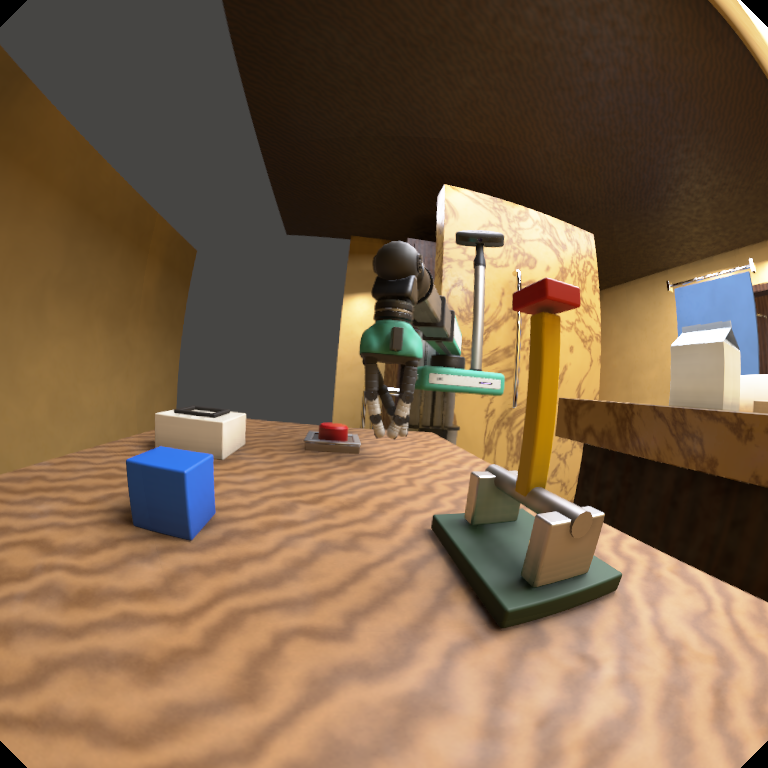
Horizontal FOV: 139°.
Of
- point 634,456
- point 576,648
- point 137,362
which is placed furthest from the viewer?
point 137,362

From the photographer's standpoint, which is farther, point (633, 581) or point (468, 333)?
point (468, 333)

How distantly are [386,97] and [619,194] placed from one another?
1.866m

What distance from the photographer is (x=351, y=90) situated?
122.0 cm

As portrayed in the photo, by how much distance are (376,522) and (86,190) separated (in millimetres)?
2979

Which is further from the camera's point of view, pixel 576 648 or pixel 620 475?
pixel 620 475

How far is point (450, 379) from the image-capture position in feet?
3.761

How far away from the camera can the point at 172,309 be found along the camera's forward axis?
322.8 cm

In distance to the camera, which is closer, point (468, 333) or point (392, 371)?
point (468, 333)

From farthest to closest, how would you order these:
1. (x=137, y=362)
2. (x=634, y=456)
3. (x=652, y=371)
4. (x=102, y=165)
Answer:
(x=652, y=371) > (x=137, y=362) > (x=102, y=165) > (x=634, y=456)

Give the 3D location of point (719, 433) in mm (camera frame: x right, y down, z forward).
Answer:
(407, 60, 223)

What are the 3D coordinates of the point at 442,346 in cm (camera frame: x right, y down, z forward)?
(19.5, -12.5, 103.7)

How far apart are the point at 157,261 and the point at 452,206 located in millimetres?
3087

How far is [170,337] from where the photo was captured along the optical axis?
3.277m

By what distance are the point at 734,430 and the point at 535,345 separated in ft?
1.063

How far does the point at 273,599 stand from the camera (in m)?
0.132

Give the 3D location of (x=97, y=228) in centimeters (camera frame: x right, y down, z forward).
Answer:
(-234.4, -127.2, 159.4)

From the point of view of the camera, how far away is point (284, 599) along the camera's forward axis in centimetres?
13.4

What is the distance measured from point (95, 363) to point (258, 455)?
108.44 inches

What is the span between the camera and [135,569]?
0.390 ft

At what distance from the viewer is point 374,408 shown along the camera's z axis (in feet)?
1.450

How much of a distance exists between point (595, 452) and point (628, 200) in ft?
8.272

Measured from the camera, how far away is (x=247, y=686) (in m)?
0.072
